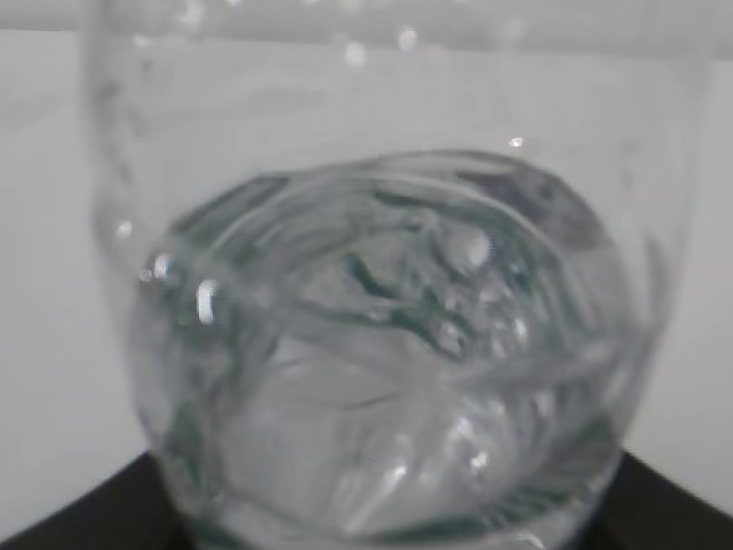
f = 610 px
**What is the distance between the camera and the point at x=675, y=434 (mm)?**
The camera is separated from the point at x=675, y=434 by 149mm.

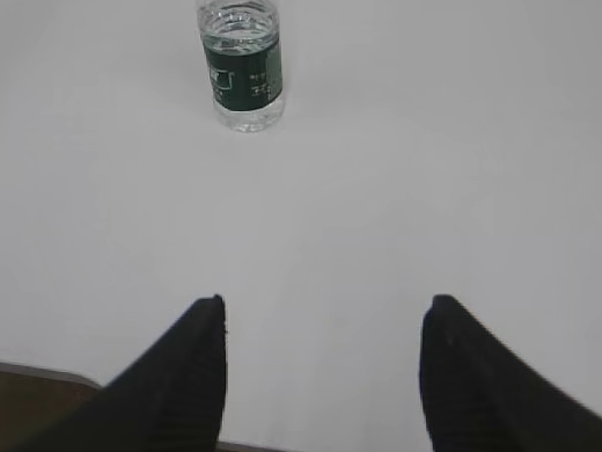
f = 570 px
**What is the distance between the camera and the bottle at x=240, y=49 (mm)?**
The camera is separated from the bottle at x=240, y=49 by 400mm.

